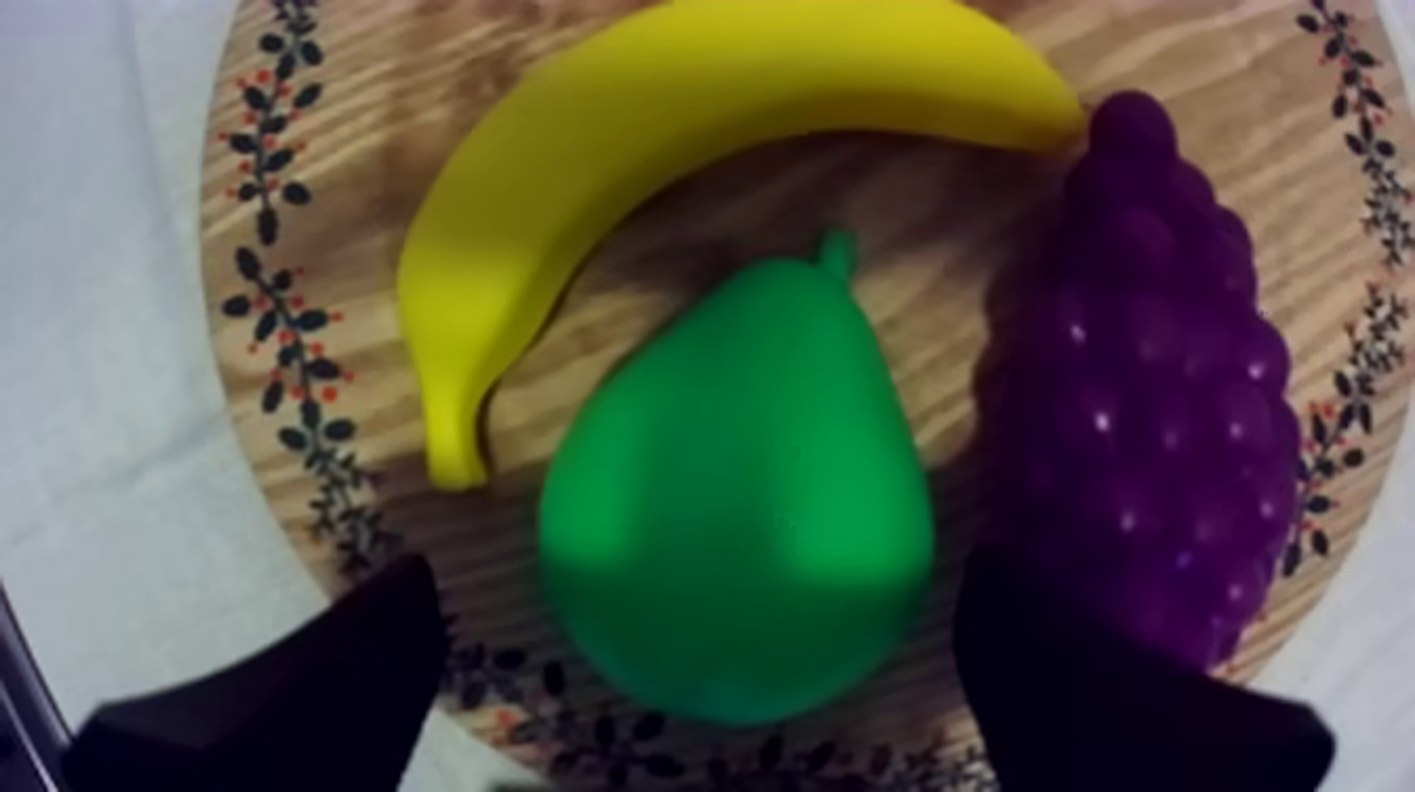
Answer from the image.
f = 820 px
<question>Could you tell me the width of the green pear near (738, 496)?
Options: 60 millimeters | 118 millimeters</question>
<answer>60 millimeters</answer>
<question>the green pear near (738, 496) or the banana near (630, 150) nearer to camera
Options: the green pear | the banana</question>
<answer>the green pear</answer>
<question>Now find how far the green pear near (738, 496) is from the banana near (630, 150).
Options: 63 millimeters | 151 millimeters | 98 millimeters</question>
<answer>63 millimeters</answer>
